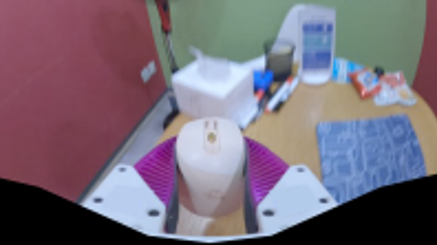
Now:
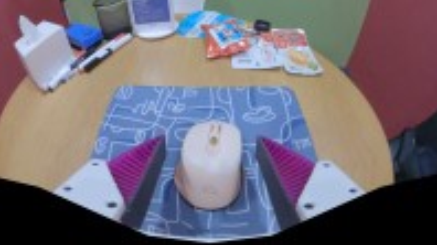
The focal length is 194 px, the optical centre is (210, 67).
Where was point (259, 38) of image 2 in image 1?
[383, 81]
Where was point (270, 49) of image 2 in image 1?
[390, 89]
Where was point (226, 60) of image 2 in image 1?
[371, 100]
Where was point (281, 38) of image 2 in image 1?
[392, 80]
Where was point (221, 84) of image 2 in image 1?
[377, 116]
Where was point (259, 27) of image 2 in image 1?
[378, 72]
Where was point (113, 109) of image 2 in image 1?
[323, 141]
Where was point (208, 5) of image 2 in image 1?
hidden
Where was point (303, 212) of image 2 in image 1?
on the gripper
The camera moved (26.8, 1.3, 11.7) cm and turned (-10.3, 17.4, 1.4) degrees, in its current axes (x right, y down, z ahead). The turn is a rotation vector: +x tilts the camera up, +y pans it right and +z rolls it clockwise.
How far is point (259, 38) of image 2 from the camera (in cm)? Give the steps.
Match in image 1: (383, 81)
Lens distortion: too large to triangulate
Estimated depth ~ 42.1 cm
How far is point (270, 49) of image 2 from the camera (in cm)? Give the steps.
Match in image 1: (390, 89)
Lens distortion: too large to triangulate
Estimated depth ~ 39.2 cm
